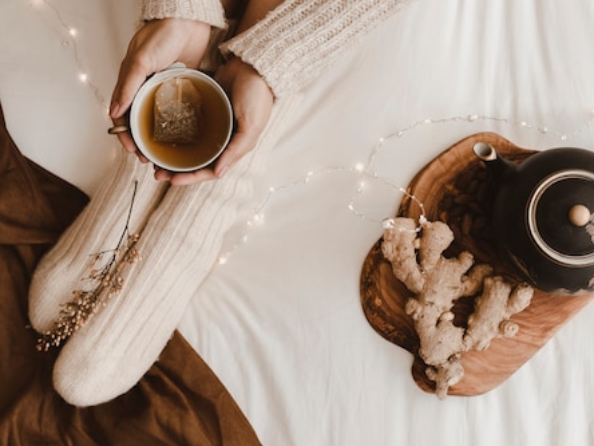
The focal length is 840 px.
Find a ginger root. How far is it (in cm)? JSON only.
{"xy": [444, 293], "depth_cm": 82.7}
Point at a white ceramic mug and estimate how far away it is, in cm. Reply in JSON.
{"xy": [205, 129], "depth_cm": 72.9}
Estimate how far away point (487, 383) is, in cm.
85.8
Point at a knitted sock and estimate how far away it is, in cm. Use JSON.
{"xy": [158, 281], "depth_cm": 87.2}
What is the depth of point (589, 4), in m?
0.897
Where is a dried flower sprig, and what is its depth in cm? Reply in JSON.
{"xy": [99, 289], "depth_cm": 87.7}
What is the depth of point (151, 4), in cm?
78.2
